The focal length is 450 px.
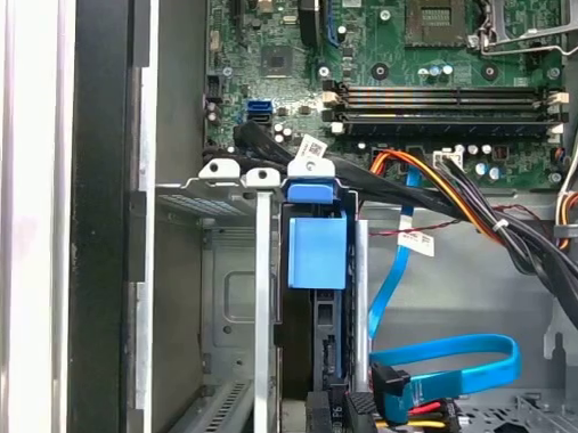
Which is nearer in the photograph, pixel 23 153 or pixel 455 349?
pixel 455 349

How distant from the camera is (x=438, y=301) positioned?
1.033 ft

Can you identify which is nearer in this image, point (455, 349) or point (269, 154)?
point (455, 349)

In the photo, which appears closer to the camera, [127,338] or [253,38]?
[127,338]

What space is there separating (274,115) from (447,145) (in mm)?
118

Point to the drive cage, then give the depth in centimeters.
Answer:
(214,302), 32.0 centimeters

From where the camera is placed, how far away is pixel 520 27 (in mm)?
307

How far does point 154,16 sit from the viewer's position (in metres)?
0.168

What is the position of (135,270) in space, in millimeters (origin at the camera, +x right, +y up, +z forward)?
(-53, -19, 159)

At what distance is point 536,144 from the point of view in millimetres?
301

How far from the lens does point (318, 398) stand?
158 mm

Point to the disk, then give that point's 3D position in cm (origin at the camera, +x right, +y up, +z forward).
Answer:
[319,302], at (1.2, -3.2, 16.8)

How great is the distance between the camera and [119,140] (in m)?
0.158

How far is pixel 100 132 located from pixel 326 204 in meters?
0.083

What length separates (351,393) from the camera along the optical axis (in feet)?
0.502

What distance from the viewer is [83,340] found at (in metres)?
0.153

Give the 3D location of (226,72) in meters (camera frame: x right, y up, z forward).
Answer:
(-0.043, 0.099, 0.317)

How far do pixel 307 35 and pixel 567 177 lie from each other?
0.191m

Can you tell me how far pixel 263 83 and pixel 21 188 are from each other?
197 mm
